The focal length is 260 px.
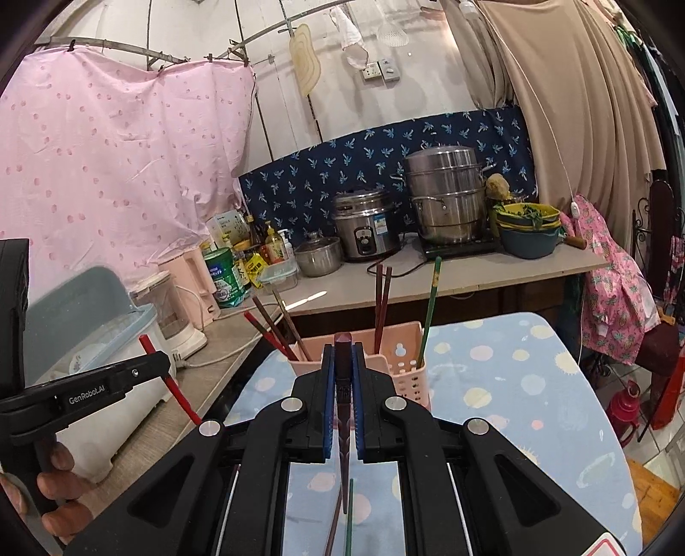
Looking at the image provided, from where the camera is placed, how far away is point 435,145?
1.014 m

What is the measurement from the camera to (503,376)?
38.2cm

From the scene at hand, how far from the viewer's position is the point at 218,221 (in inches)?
44.30

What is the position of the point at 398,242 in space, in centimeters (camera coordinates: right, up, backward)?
(22.2, 18.3, -105.5)

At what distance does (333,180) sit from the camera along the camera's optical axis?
3.886ft

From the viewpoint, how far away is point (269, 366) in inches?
24.06

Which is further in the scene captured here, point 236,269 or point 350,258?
point 350,258

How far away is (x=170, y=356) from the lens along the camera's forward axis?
0.464m

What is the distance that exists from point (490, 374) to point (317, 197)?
110.3 cm

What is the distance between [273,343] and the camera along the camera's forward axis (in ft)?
1.119

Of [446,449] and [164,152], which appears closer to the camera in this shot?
[446,449]

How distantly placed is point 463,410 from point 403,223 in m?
1.016

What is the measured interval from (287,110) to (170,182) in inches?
28.87

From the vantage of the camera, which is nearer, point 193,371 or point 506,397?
point 506,397

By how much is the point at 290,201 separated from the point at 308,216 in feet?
0.399

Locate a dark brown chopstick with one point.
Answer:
(343,419)

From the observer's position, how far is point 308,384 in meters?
0.090

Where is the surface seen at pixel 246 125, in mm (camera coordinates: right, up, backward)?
(-524, 868, -1167)
